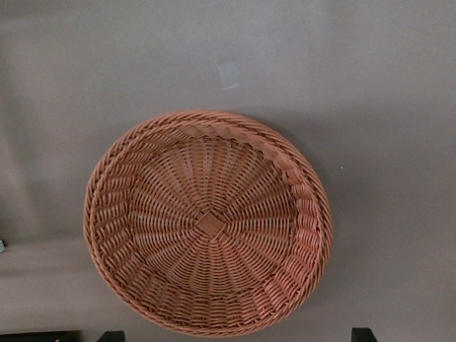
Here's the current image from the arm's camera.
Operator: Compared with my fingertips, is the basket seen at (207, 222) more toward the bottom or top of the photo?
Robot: Top.
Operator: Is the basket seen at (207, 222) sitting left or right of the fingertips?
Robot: Left.
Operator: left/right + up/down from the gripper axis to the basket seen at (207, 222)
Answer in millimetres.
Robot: 60mm left; 39mm down.
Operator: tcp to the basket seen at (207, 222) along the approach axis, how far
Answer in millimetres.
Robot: 334mm.
